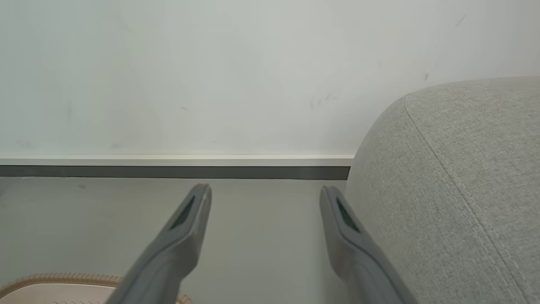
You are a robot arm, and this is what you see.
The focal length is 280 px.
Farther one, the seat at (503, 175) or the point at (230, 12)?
the point at (230, 12)
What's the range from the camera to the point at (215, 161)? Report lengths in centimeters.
66.2 cm
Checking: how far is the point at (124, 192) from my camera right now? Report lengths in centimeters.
68.4 cm
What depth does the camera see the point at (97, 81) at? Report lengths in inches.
23.0 in
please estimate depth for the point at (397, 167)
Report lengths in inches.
9.8 in
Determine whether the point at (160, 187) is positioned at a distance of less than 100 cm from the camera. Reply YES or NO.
YES
